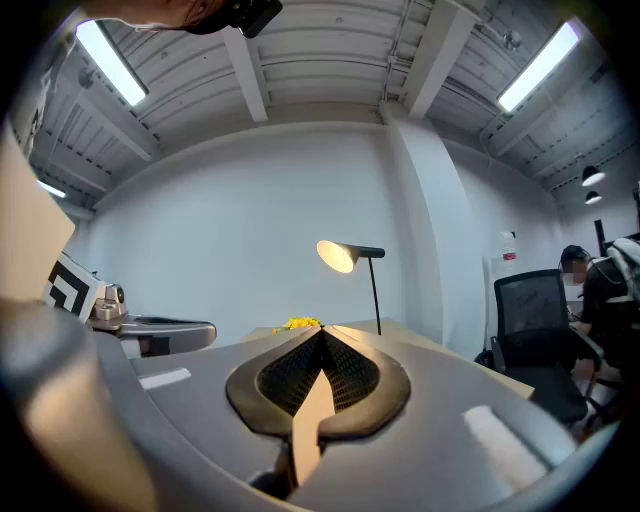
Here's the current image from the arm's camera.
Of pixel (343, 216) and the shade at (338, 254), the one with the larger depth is pixel (343, 216).
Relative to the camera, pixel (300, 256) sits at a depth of 112.4 cm.
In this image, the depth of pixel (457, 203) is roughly 95.8 cm.
